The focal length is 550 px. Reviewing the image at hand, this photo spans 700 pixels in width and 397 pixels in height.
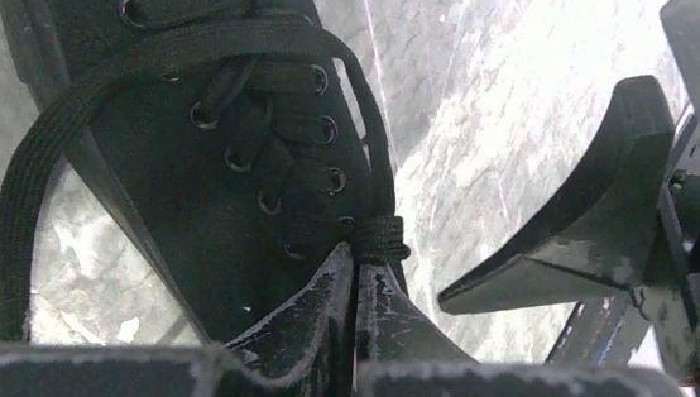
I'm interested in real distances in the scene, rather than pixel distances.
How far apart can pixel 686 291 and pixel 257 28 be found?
15.1 cm

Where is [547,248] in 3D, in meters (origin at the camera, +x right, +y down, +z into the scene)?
(0.066, 0.017, 0.177)

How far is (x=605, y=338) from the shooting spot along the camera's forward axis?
1.442ft

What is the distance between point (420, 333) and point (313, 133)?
9.9 centimetres

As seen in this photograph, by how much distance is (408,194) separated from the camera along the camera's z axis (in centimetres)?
27.6

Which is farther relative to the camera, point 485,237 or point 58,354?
point 485,237

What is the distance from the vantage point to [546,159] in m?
0.353

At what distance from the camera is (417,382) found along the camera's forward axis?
3.3 centimetres

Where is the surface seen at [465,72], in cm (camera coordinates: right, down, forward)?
(6.3, -6.8, 29.1)

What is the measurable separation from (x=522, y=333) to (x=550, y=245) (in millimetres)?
207

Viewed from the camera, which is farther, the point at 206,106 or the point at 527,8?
the point at 527,8

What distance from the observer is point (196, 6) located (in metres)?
0.153

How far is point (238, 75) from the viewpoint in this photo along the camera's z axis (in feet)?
0.526

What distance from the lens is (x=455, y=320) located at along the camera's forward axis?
31.4cm

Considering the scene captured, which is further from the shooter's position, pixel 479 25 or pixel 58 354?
pixel 479 25

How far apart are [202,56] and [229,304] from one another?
0.255 ft

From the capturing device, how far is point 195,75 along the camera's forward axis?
0.157 m

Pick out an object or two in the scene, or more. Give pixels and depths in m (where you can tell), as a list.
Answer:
- lace [384, 238]
- shoe [190, 149]: 0.162 m
